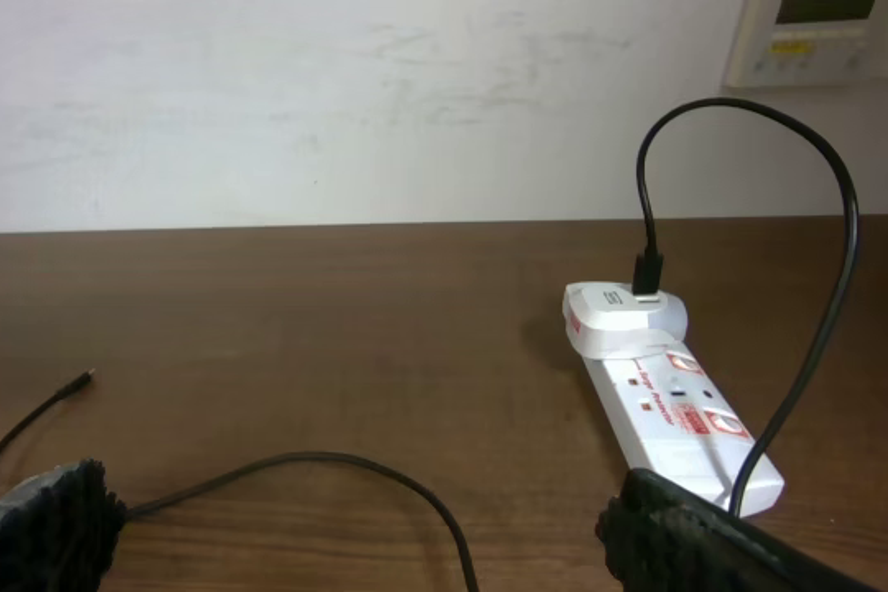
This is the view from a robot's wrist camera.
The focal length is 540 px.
- TCP lateral offset to the white adapter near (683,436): right 7 inches
- fingertip plane to the white adapter: 6 inches
